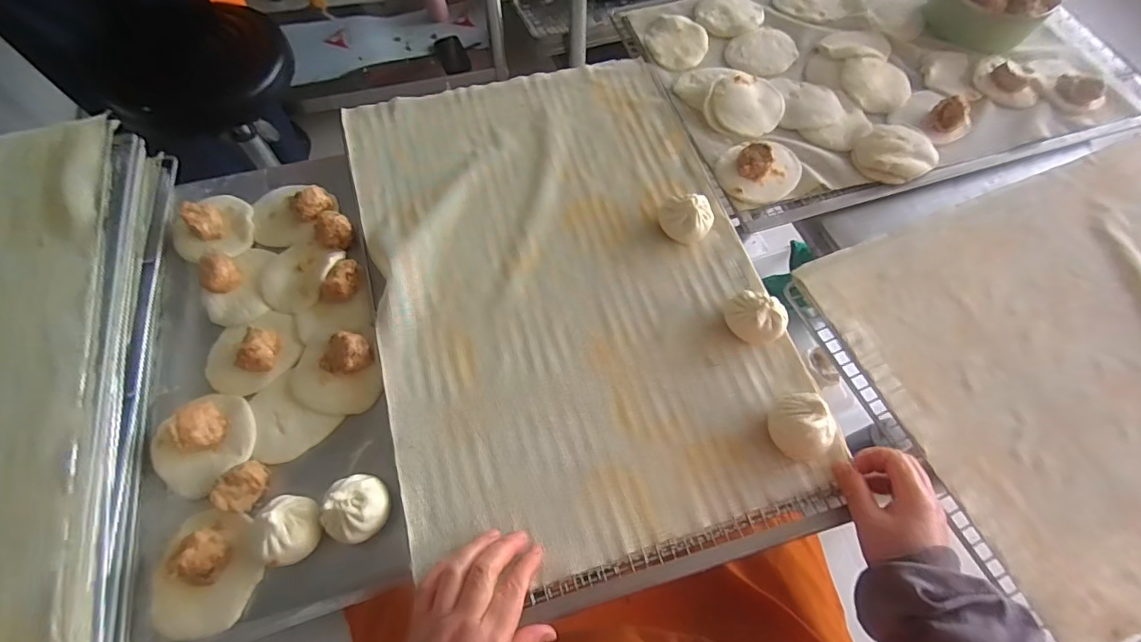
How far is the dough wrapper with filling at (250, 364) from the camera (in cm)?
49.7
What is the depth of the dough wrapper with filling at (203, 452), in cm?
45.5
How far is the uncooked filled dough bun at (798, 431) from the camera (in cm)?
45.2
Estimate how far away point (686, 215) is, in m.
0.526
